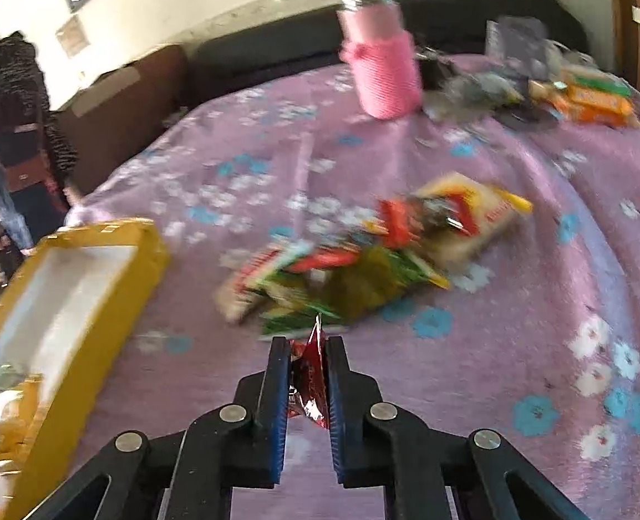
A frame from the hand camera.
How much distance separates the camera from point (449, 456)? Reply in plain English.
The distance between the lens and point (449, 456) is 0.065 m.
Distance, point (377, 7) to point (536, 324)? Reply in plain English.
The distance of point (377, 7) from point (536, 324) is about 0.348 m.
How far is it from point (267, 377) over to point (449, 456)? Reply in plain English.
Straight-line distance, point (267, 377) to point (449, 456): 0.056 m.
Give me the depth of point (69, 13). Reply in plain English.
The distance between the camera and point (69, 13) comes out to 1.412 m.
